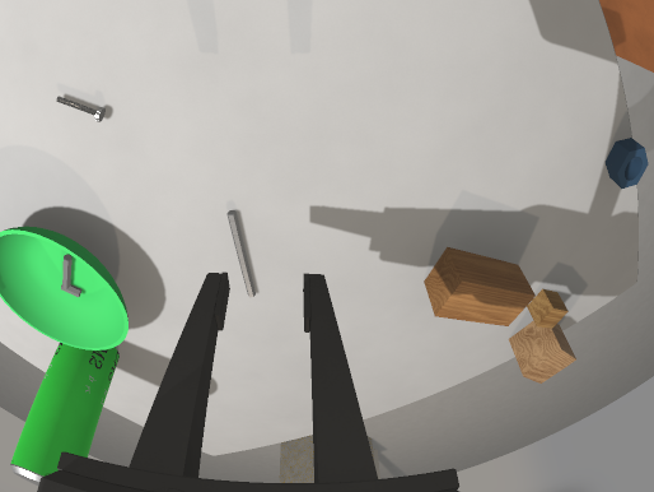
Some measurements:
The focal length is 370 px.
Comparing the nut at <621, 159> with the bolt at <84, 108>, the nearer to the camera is the bolt.
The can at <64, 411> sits 192 millimetres from the camera.
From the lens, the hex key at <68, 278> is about 201 millimetres away.
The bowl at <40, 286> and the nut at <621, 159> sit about 392 millimetres from each other.
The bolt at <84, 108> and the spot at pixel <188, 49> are 59 millimetres apart.
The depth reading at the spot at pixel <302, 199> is 184 millimetres.
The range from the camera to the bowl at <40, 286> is 210 millimetres.
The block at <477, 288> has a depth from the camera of 194 millimetres.
